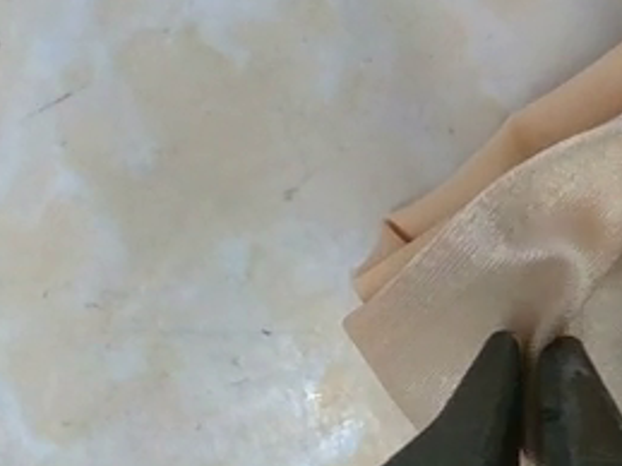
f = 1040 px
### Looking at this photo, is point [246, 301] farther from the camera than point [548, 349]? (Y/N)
Y

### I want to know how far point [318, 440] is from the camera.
approximately 7.3 inches

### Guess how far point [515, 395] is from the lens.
approximately 4.8 inches

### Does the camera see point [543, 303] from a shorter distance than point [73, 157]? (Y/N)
Y

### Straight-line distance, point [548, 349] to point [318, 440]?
approximately 2.5 inches

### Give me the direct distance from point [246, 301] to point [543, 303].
approximately 2.5 inches

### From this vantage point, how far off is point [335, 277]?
approximately 7.2 inches

